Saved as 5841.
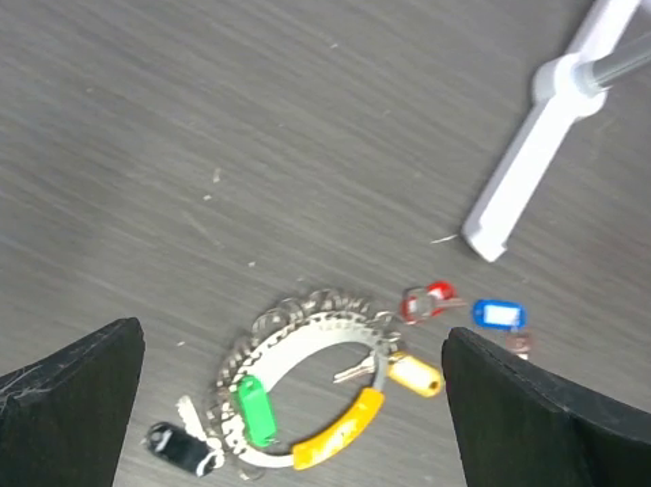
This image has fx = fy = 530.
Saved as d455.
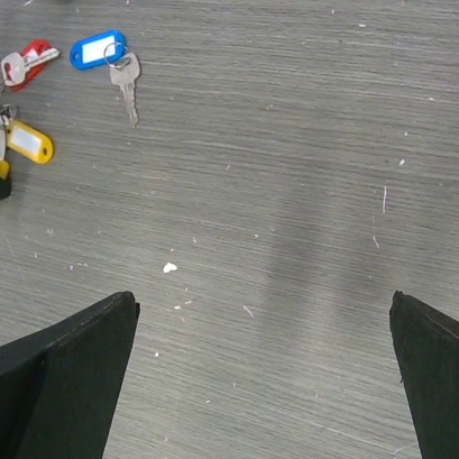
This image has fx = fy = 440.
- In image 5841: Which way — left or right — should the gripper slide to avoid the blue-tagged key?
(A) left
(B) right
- A
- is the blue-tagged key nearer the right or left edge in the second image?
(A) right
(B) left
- B
